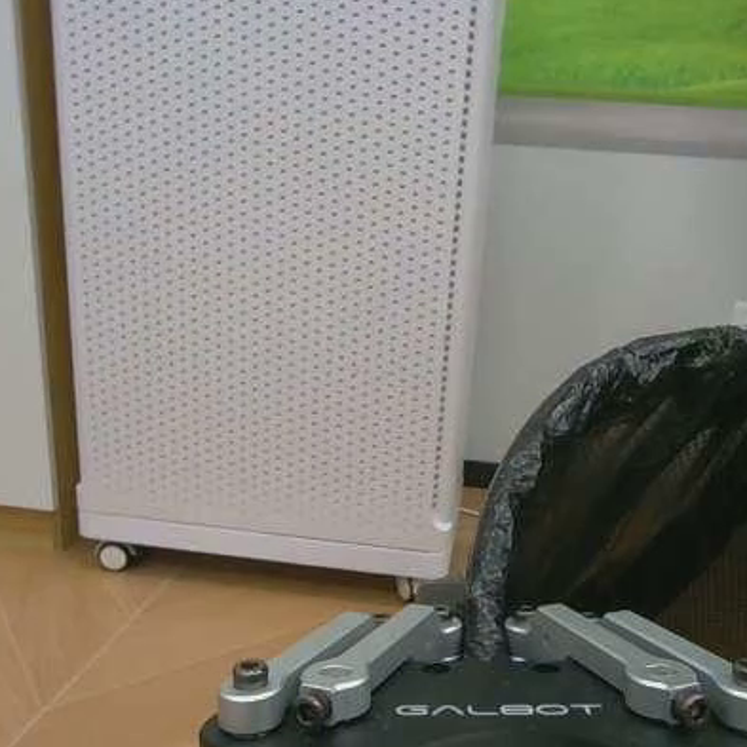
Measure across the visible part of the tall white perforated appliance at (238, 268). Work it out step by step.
Real size ≈ 56.6 cm
Edges: (69, 268), (478, 268)
Size in pixels = 478 − 69 = 409 px
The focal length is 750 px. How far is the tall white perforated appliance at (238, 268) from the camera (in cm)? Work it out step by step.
Depth = focal length × real size ÷ size in pixels = 750 × 56.6 ÷ 409 = 103.8 cm
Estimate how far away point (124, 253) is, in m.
1.02
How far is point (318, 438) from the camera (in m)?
1.05
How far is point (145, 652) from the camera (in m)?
0.96
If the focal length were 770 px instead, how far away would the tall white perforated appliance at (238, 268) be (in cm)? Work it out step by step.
Depth = focal length × real size ÷ size in pixels = 770 × 56.6 ÷ 409 = 106.6 cm
